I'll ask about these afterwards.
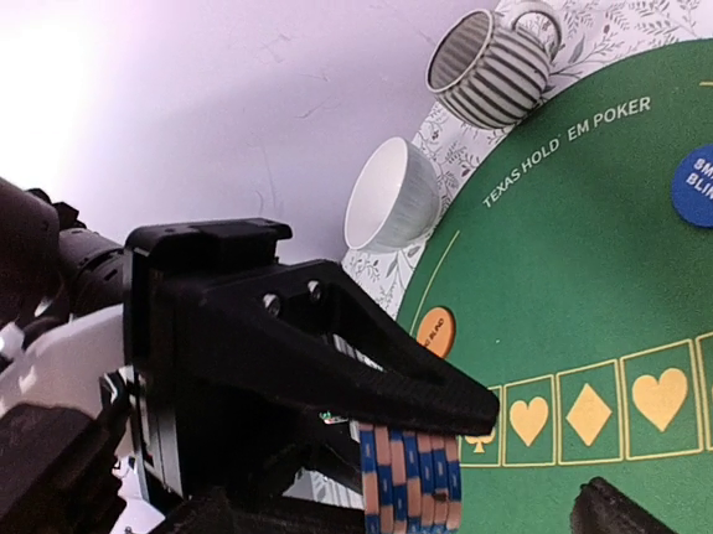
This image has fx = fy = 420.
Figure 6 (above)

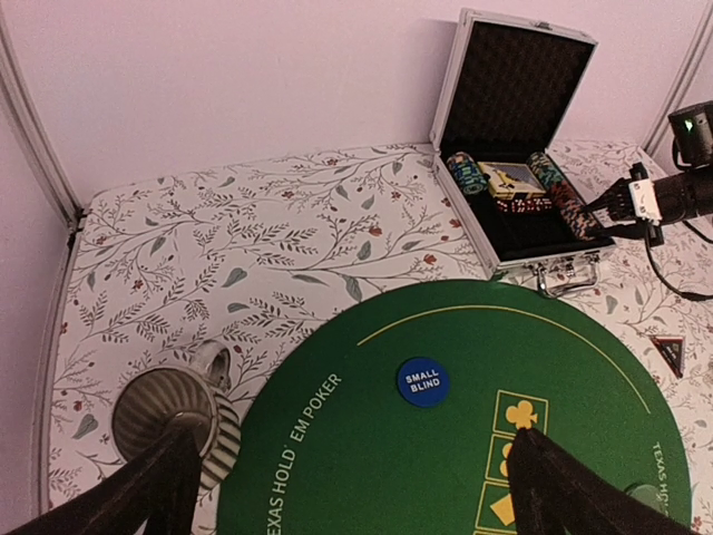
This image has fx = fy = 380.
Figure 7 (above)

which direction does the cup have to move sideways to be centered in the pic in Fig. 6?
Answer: Left.
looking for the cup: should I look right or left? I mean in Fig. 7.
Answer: Left.
